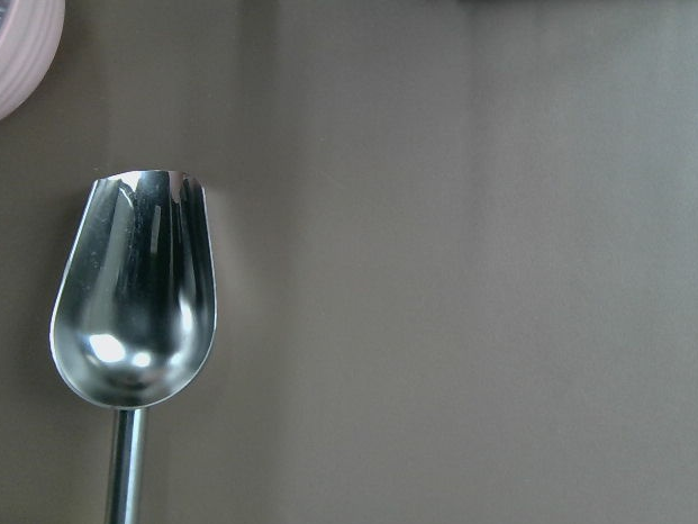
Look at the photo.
Where along the depth axis is the metal scoop at pixel x=132, y=296, counting from the camera? I need it in cm. Leave out the unit.
32.1
Report the point-to-point distance between the metal scoop at pixel x=132, y=296 and the surface at x=28, y=345. I need it in cm. Leave out the unit.
9.1
From the camera, how far is the surface at x=2, y=362? I need it in cm. Leave out the unit.
34.9
How much distance separates the camera from the surface at x=328, y=229? I need it in cm. Leave out the unit.
34.0
is the surface at x=408, y=75 closer than 50 cm to the camera
yep
